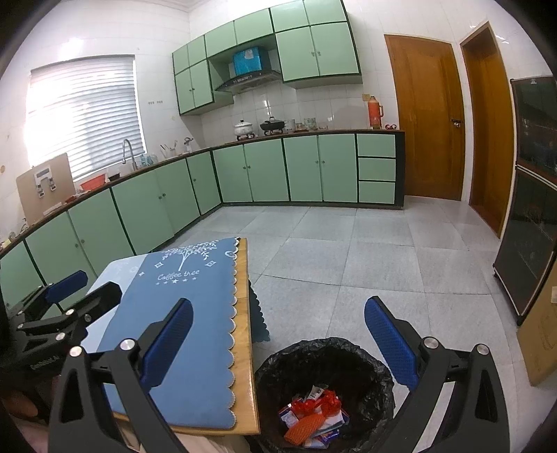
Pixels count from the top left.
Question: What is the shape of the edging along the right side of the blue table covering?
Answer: Scalloped, with rounded lobes

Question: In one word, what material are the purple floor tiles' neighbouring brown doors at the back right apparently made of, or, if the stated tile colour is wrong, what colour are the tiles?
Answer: Grey

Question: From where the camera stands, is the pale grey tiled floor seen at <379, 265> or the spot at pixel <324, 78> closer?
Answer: The pale grey tiled floor seen at <379, 265>

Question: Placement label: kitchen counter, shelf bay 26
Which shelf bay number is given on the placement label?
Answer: The placement label gives shelf bay 26.

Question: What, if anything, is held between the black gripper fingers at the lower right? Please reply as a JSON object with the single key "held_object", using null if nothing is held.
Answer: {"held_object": null}

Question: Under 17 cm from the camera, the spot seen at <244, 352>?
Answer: No

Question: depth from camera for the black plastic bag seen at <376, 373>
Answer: Around 39.7 cm

